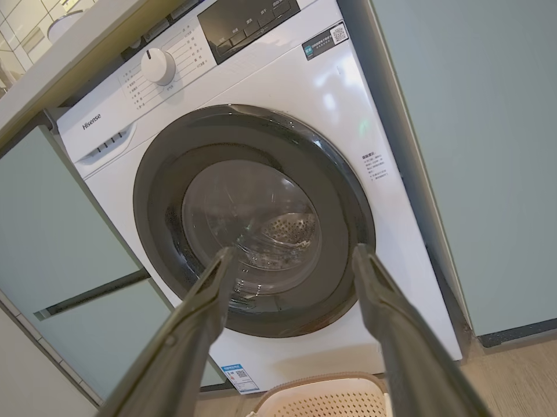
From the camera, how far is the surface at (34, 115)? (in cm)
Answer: about 61.1 cm
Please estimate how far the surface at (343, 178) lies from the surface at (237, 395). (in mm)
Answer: about 763 mm
